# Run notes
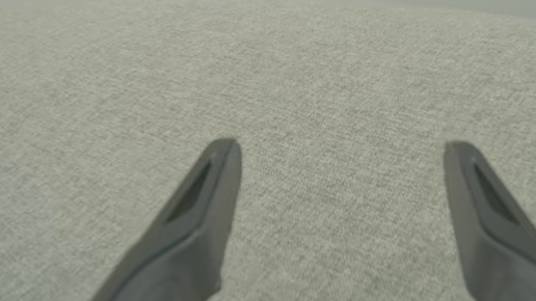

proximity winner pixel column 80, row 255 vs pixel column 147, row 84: Pixel column 80, row 255
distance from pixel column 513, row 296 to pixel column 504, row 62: 18.6 centimeters
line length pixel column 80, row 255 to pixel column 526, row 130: 17.0 centimeters
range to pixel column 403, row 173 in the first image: 18.3 centimeters
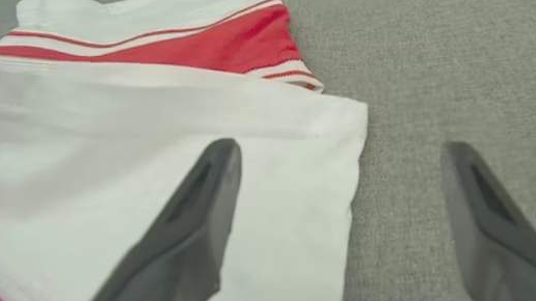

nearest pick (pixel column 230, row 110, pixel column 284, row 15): Pixel column 230, row 110
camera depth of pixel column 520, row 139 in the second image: 16.6 centimeters
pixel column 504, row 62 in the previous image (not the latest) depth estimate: 23.0 centimeters
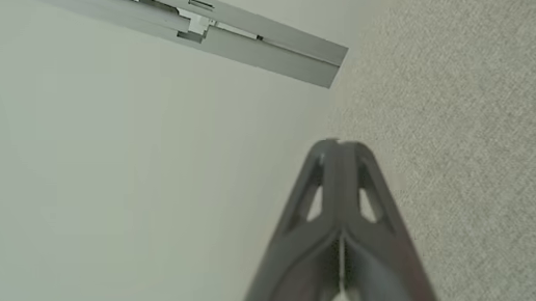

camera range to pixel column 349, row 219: 8.3 centimeters
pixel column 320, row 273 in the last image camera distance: 7.8 centimeters
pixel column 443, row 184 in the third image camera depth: 23.7 centimeters
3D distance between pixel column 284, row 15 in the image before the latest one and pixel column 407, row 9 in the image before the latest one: 6.2 centimeters
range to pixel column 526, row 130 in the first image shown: 18.5 centimeters
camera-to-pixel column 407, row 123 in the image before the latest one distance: 18.5 centimeters
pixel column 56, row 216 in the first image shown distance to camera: 21.8 centimeters
